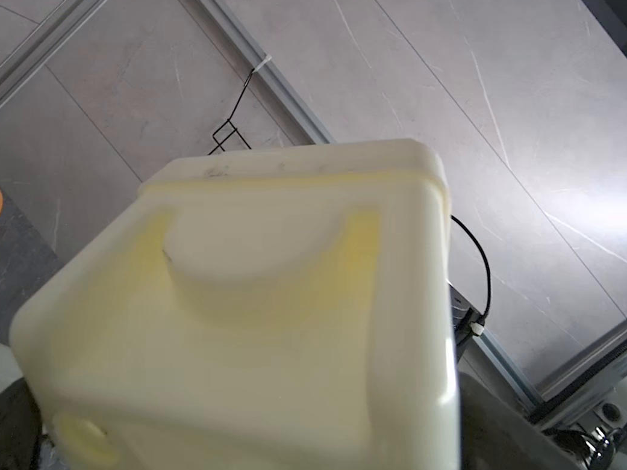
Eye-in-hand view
I need the actual distance from point <59, 121> to point <246, 137>, not the on-screen one. No need to be exact. Don't use digits. -> Thirty-four centimetres.
I need the actual distance from point <553, 232> to point <623, 197>, not the on-screen one. No need to be exact. Don't use digits. -> Twelve centimetres.
I need the actual distance from point <568, 61> to point <125, 65>, not the on-screen one. No need to be exact. Don't use digits. -> Seventy-five centimetres.
What distance separates point <568, 61> from the camera? No need to be exact. Don't use digits. -> Seventy-three centimetres.
